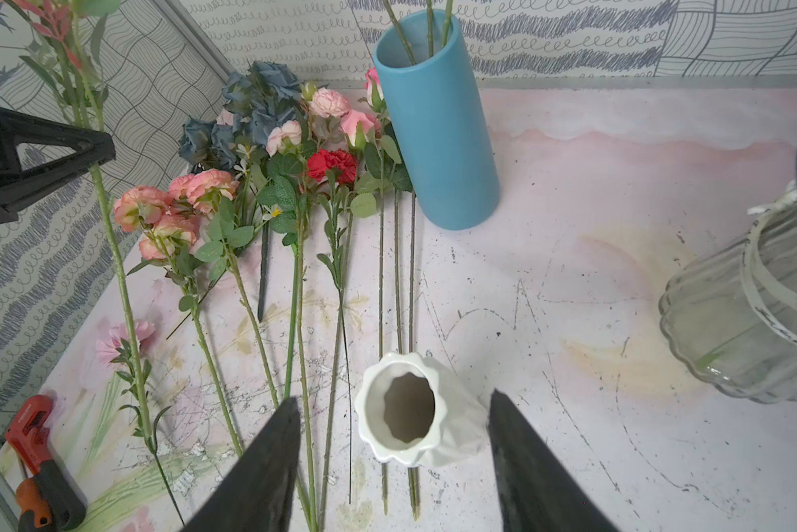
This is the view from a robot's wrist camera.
**How long is it, the blue vase, in centimeters?**
It's about 21.3 cm long.

**how wide the blue vase is, in centimeters?**
Best guess: 7.8 cm.

**Who's farther from the camera here, the salmon-pink rose seen at x=140, y=206 or the blue vase?**
It's the salmon-pink rose.

**Depth estimate for the pink flower seen at x=328, y=104, please. I need it in centimeters.**
Looks like 50.1 cm.

